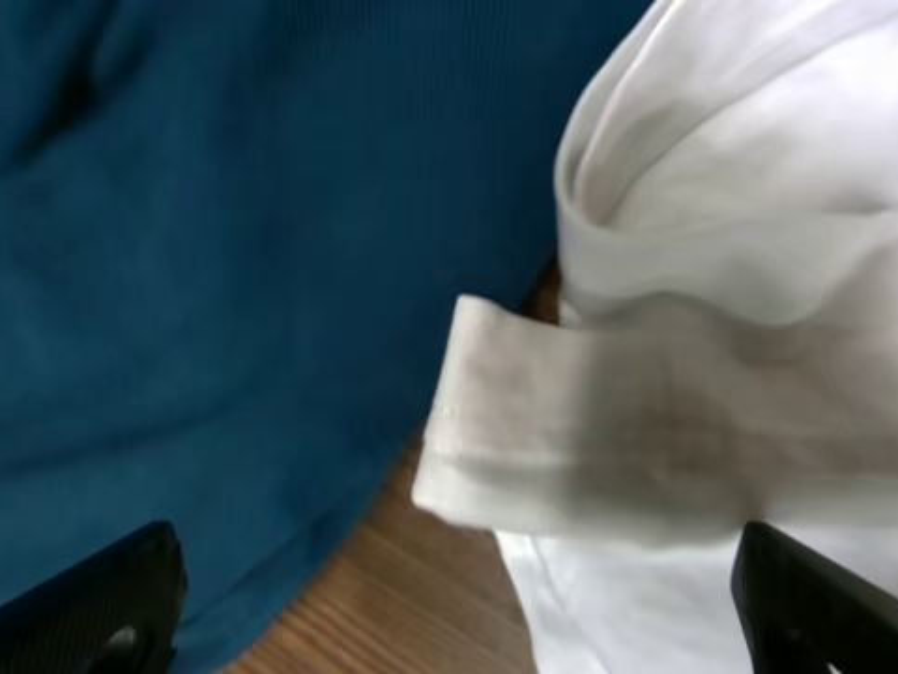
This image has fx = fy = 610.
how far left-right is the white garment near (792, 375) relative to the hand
68 mm right.

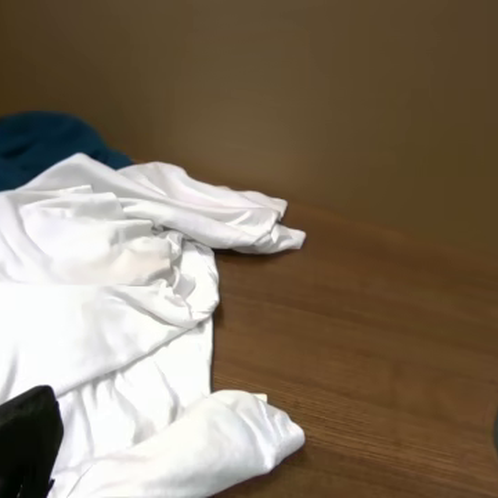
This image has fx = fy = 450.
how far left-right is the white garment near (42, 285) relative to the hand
173 mm left.

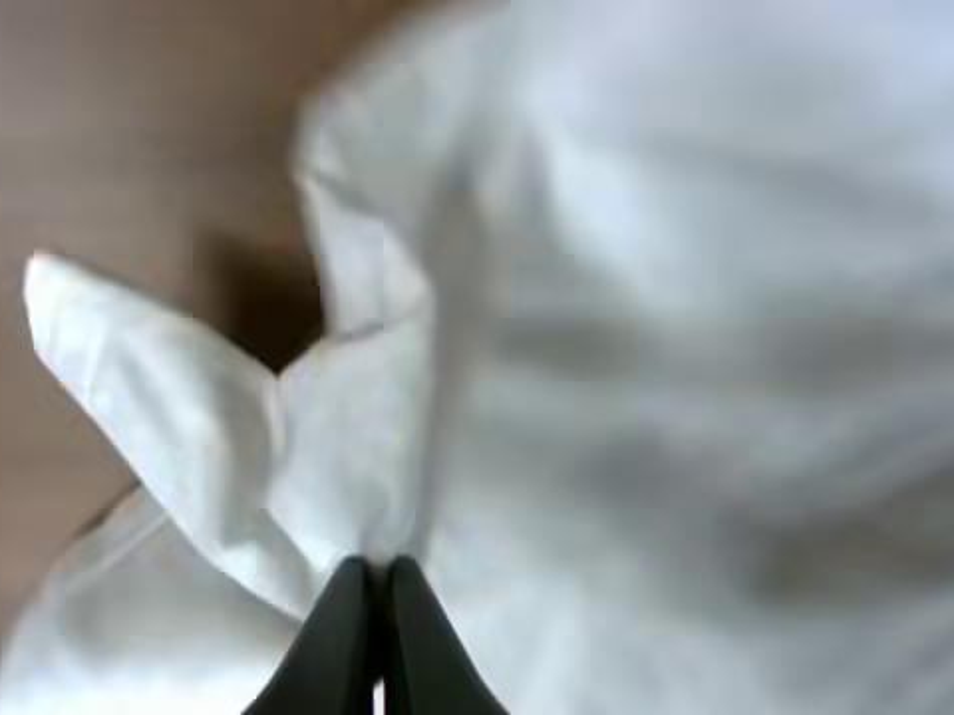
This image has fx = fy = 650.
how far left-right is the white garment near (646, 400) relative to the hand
85 mm right.

